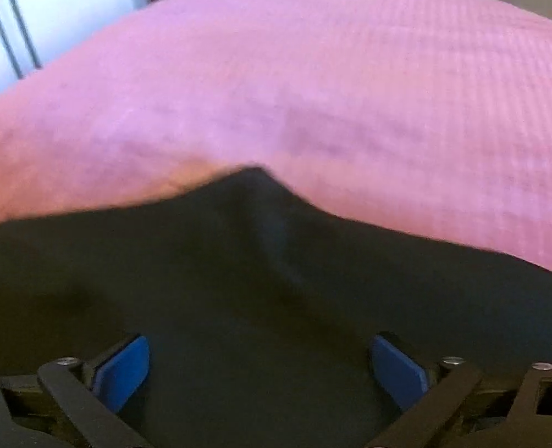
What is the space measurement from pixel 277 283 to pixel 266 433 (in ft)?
0.209

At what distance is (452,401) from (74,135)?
30.9 cm

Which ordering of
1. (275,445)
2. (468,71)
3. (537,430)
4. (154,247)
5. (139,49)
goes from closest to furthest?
1. (537,430)
2. (275,445)
3. (154,247)
4. (468,71)
5. (139,49)

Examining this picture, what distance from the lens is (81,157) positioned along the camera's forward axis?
0.889 ft

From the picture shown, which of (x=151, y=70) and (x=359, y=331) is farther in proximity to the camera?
(x=151, y=70)

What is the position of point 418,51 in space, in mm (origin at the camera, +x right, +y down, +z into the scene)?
(124, -151, 326)

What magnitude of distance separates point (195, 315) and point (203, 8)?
1.328 ft

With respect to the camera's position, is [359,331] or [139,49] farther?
[139,49]

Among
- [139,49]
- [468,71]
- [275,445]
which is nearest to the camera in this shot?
[275,445]

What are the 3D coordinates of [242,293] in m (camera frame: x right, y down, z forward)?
(-0.014, 0.029, 0.175)

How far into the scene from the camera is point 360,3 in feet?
1.359

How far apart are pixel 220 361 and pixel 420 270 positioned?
9.1 cm

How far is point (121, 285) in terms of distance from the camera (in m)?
0.183

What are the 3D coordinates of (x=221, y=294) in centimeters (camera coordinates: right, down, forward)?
(-2.3, 3.0, 17.5)

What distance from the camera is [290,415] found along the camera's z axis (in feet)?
0.458

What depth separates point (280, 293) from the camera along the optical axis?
0.172 m

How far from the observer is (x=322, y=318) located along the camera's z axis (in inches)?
6.40

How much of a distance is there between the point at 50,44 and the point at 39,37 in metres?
0.048

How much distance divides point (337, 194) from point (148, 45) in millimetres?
285

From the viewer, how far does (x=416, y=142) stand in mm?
243

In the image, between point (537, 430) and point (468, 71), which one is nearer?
point (537, 430)

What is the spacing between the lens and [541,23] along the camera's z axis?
15.41 inches

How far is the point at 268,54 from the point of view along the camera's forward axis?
13.30 inches
